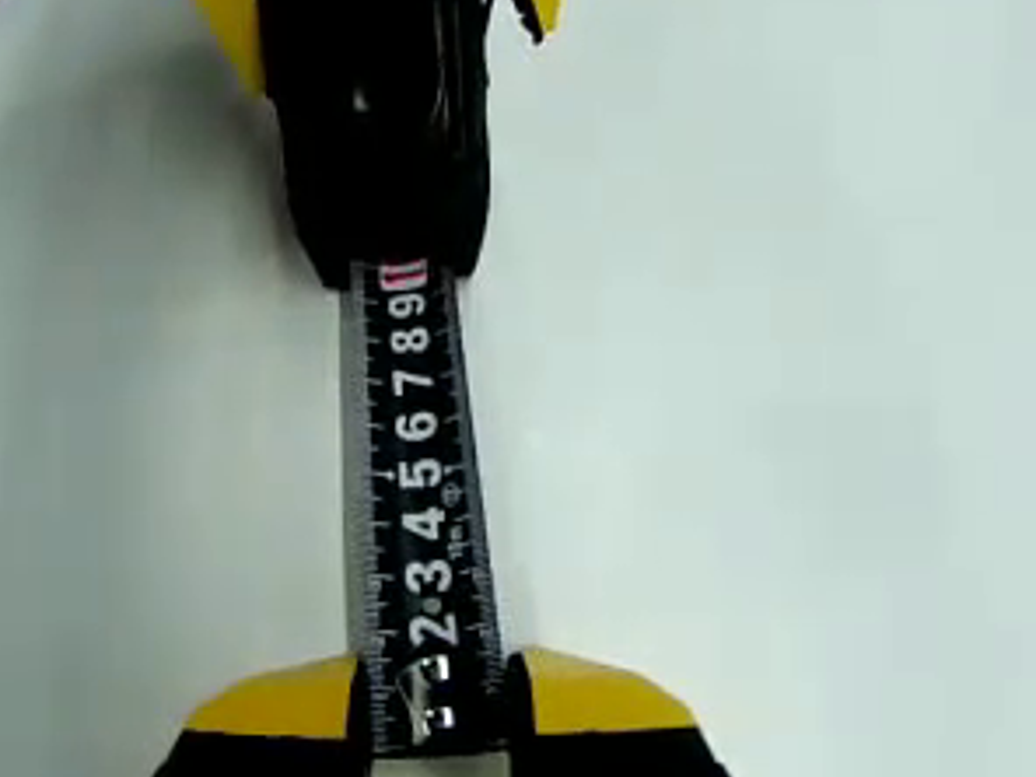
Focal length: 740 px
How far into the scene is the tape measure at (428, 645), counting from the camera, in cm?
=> around 11.8 centimetres
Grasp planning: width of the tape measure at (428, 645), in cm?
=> around 2.4 centimetres
